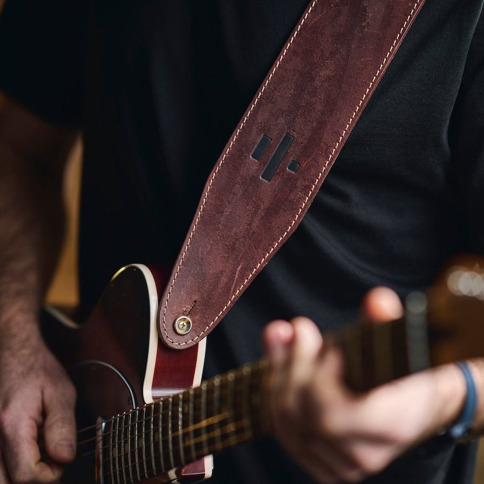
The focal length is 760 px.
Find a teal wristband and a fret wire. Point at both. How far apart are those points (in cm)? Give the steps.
Teal wristband: at (468, 405), depth ≈ 57.3 cm
Fret wire: at (246, 397), depth ≈ 58.8 cm
Gap across the image ≈ 16.7 cm
Depth gap = 58.8 - 57.3 = 1.5 cm
Total distance = sqrt(gap across the image^2 + depth gap^2) = sqrt(16.7^2 + 1.5^2) = 16.8 cm
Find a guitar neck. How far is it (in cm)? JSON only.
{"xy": [247, 403], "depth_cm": 58.7}
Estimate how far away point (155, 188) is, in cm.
84.9
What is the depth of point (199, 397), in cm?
63.4
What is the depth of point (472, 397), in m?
0.57
